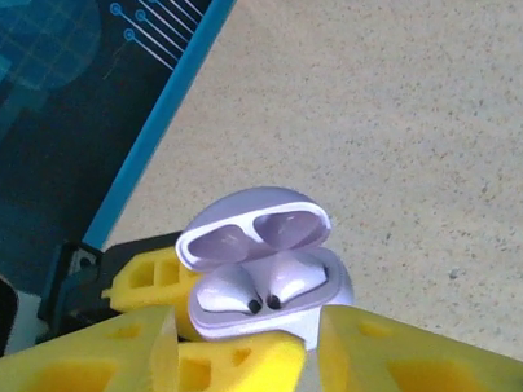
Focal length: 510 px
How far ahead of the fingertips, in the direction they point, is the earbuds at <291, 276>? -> Estimated 4 centimetres.
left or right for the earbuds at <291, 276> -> Right.
